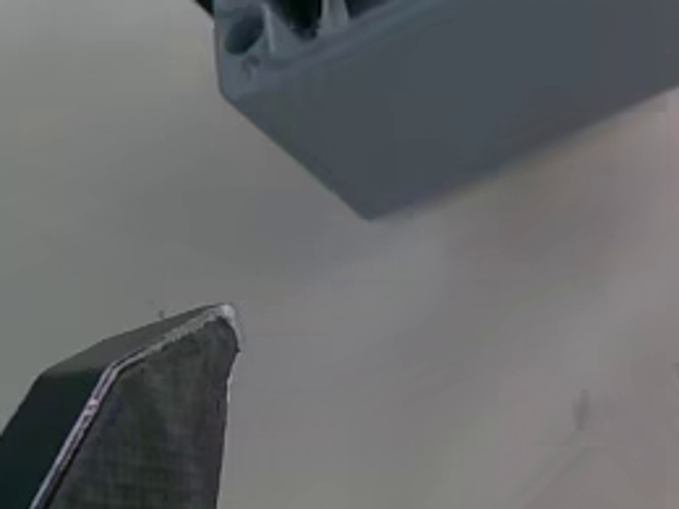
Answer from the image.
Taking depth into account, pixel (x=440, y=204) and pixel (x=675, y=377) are 54 millimeters apart.
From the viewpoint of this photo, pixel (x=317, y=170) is 166 millimeters away.
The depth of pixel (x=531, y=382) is 172 millimeters.
